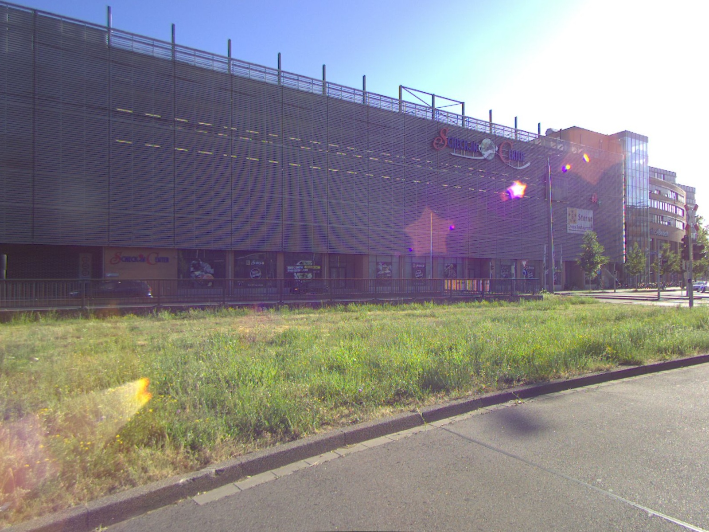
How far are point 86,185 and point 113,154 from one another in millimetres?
3473

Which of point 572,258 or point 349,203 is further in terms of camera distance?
point 572,258

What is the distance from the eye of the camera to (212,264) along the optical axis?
44.2 metres

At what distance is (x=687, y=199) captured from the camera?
2056 cm

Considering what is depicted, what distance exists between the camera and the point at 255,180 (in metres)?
46.3

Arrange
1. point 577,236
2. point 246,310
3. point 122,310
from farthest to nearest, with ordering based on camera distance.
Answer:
point 577,236, point 246,310, point 122,310

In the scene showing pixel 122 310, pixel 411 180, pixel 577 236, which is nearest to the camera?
pixel 122 310

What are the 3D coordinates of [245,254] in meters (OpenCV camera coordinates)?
(-11.37, -1.15, 45.79)

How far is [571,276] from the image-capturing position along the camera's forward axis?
7419cm

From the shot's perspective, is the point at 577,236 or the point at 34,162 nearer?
the point at 34,162

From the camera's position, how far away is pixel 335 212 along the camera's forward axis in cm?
5020

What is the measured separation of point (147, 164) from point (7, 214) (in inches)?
449

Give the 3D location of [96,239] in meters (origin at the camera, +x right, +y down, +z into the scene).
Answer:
(-22.60, -2.22, 38.84)

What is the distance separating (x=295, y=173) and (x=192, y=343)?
135 ft

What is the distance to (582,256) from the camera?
196 feet

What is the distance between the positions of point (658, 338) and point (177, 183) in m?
42.0

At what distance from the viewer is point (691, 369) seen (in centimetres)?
700

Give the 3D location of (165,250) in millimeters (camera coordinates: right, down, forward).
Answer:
(-17951, -1376, 42017)

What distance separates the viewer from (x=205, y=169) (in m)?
43.4

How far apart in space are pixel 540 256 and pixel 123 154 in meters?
55.4

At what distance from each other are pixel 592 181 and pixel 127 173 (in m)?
74.0

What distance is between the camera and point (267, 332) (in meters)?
9.98

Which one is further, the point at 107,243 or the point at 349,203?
the point at 349,203
